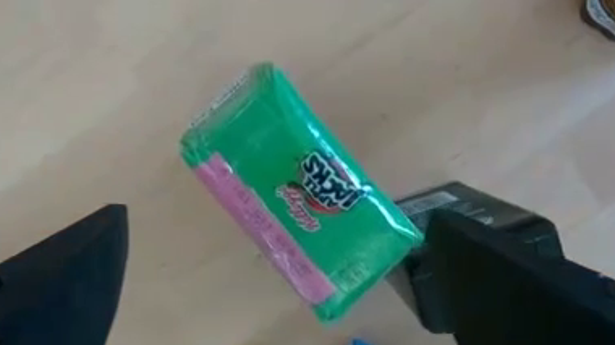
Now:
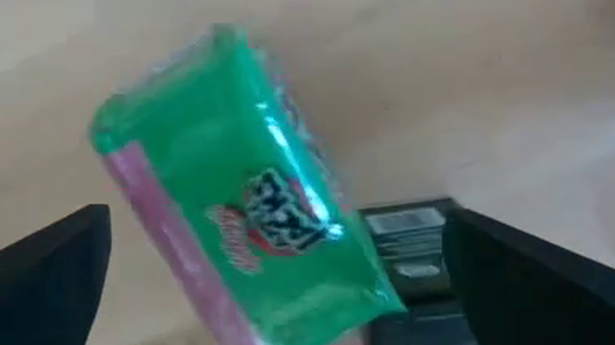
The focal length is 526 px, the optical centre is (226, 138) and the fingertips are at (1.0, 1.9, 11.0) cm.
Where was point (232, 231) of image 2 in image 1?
[296, 202]
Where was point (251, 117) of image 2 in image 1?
[294, 119]
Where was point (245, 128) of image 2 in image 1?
[291, 127]
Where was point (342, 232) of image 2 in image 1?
[372, 190]
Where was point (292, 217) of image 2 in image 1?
[335, 184]
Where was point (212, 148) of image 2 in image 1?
[271, 145]
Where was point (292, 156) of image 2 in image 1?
[326, 142]
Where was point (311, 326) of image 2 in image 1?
[365, 264]
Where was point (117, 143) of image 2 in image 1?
[203, 157]
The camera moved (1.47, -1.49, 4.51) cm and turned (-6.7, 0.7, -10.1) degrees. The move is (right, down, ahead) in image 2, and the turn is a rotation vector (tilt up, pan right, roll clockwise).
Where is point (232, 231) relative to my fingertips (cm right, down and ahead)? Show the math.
Same point in image 1: (296, 202)
Lens distortion: small
Corrected for the turn = (296, 202) rotated by (6.7, -0.7, 10.1) degrees = (282, 151)
Parallax in y = 151 - 231 = -80 px
Pixels from centre = 151 - 138 = 13 px
Depth = (focal length * move down - pixels from centre * move ahead) / parallax = (526 * (-1.49) - 13 * 4.51) / (-80) = (-783.74 - 58.63) / (-80) = -842.37 / (-80) = 10.5 cm
Right of the camera = (x - centre x) * depth / focal length = (232 - 226) * 10.5 / 526 = 0.1 cm
Down from the camera = (y - centre y) * depth / focal length = (231 - 138) * 10.5 / 526 = 1.9 cm
Offset = (right, down, depth) - fingertips = (0.1, 1.9, 10.5) - (1.0, 1.9, 11.0) = (-0.9, 0.0, -0.5) cm
Between the fingers? yes
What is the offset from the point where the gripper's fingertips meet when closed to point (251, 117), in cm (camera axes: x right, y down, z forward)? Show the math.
Same point in image 1: (294, 119)
Lens distortion: small
Corrected for the turn = (294, 119) rotated by (6.7, -0.7, 10.1) degrees = (296, 69)
Parallax in y = 69 - 117 = -48 px
Pixels from centre = 69 - 138 = -69 px
Depth = (focal length * move down - pixels from centre * move ahead) / parallax = (526 * (-1.49) - (-69) * 4.51) / (-48) = (-783.74 - (-311.19)) / (-48) = -472.55 / (-48) = 9.8 cm
Right of the camera = (x - centre x) * depth / focal length = (251 - 226) * 9.8 / 526 = 0.5 cm
Down from the camera = (y - centre y) * depth / focal length = (117 - 138) * 9.8 / 526 = -0.4 cm
Offset = (right, down, depth) - fingertips = (0.5, -0.4, 9.8) - (1.0, 1.9, 11.0) = (-0.5, -2.3, -1.2) cm
Between the fingers? no
